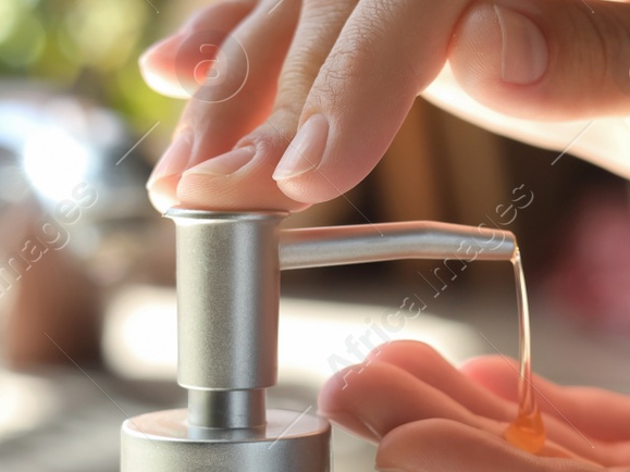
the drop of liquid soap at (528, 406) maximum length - 3.8cm.
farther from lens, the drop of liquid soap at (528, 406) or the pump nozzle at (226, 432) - The drop of liquid soap.
